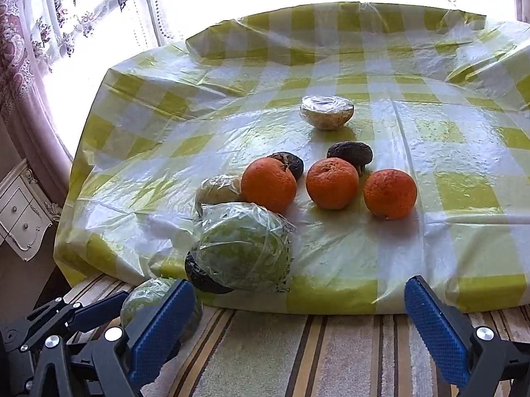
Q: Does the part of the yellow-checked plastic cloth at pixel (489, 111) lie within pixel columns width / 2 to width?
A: yes
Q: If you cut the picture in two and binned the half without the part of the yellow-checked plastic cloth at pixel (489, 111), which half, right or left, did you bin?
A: left
